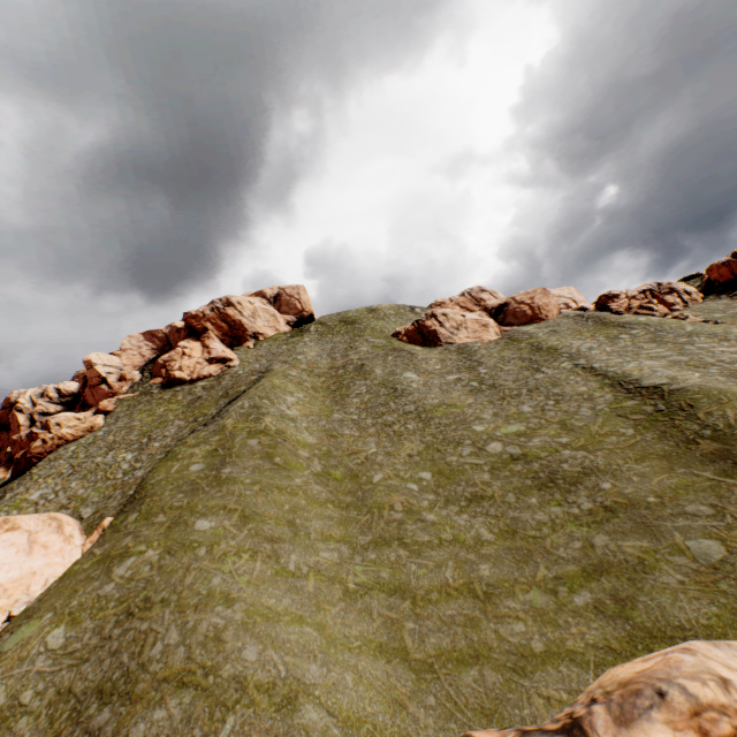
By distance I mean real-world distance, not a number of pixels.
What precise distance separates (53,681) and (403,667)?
13453mm

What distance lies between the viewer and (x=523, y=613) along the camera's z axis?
50.0 ft

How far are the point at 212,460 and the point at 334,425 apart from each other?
11313 millimetres

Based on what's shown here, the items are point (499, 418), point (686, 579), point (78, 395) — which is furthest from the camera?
point (78, 395)

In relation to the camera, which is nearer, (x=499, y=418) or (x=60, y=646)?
(x=60, y=646)

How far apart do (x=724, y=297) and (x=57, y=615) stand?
71.5 meters

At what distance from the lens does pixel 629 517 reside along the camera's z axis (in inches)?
712

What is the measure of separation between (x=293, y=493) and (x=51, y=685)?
1339cm

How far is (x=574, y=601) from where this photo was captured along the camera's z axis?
15.2 m

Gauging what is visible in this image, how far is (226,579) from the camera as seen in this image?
16922 millimetres

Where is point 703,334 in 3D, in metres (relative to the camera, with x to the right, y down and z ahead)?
(32.62, -3.31, 35.94)

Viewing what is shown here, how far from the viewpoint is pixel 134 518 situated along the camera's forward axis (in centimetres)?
2348

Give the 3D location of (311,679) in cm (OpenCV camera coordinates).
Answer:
(-196, 1070, 1266)

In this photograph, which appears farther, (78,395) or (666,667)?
(78,395)

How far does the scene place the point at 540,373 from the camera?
1442 inches

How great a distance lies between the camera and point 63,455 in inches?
1802

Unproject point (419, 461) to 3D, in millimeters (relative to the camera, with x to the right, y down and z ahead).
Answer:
(3946, 7138, 28375)

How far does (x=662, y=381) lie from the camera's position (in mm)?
27250

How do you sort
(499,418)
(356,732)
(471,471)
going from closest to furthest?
(356,732)
(471,471)
(499,418)

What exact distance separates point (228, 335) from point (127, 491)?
127 feet

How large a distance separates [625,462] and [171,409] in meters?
53.8

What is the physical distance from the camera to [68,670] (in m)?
14.4

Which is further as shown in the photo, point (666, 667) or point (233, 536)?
point (233, 536)
